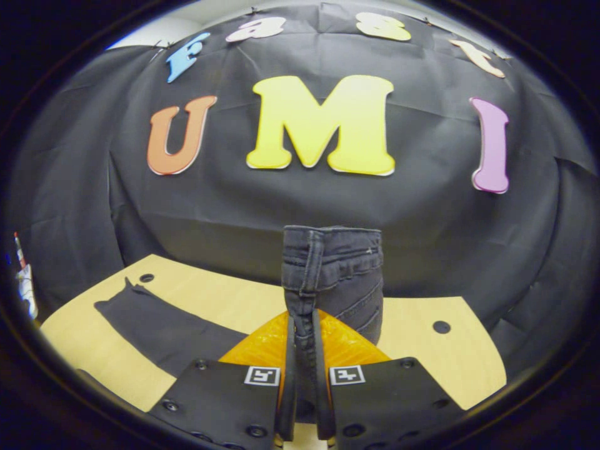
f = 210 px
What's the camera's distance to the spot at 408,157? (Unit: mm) 390
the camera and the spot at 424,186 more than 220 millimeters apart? Yes
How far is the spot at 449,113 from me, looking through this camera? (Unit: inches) 12.9
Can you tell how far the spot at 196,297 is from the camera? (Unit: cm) 45.8
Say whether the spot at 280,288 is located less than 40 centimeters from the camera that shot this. No
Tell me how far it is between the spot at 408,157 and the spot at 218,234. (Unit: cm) 56.4
